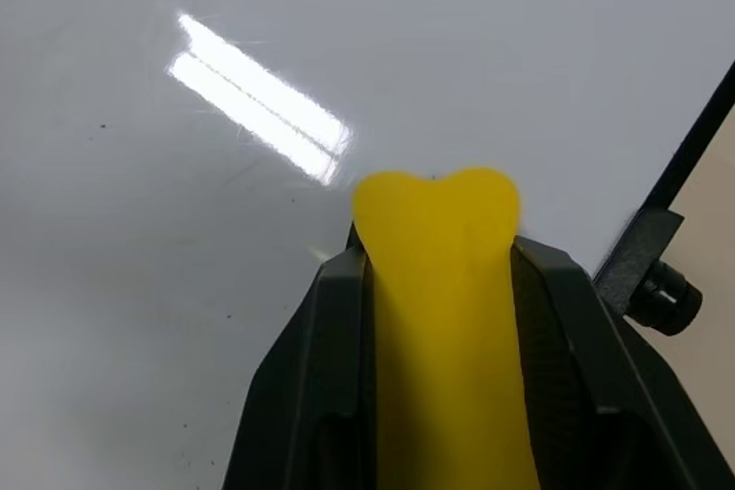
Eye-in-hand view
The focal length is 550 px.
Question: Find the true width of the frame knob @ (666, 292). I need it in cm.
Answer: 1.3

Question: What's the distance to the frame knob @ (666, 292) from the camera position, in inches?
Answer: 4.3

